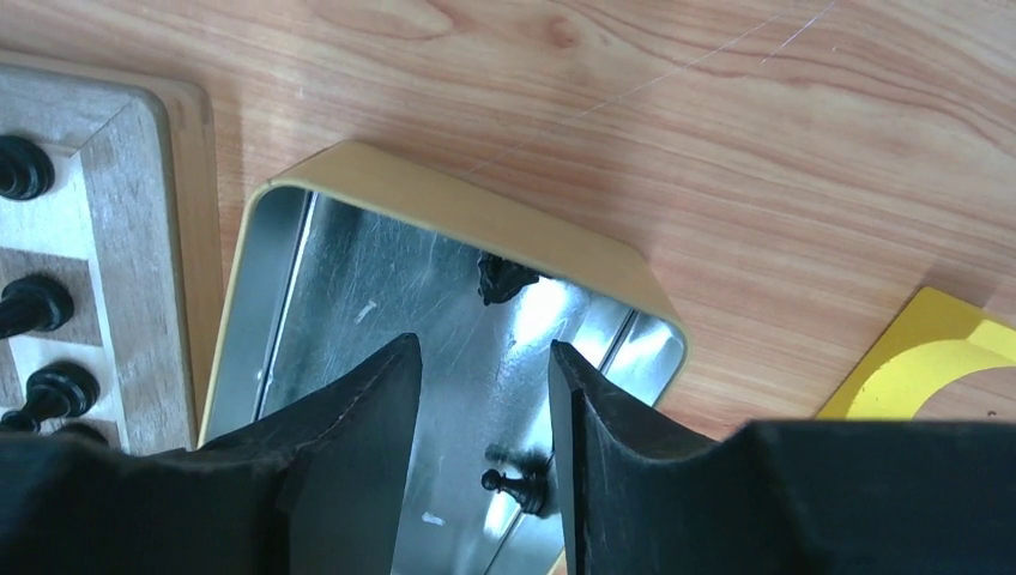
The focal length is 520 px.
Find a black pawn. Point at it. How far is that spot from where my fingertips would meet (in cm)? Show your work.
Where the fingertips would meet: pixel (482, 347), depth ≈ 14.9 cm
Black pawn: pixel (61, 394), depth ≈ 16.3 cm
Forward = object depth − fingertip depth = 16.3 − 14.9 = 1.4 cm
Right of the fingertips ≈ -13.5 cm
Down from the fingertips ≈ 1.7 cm
Total distance = √(forward² + right² + down²) = √(1.4² + (-13.5)² + 1.7²) = 13.7 cm
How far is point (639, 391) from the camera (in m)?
0.15
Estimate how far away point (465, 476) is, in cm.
21.2
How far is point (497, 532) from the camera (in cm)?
22.2
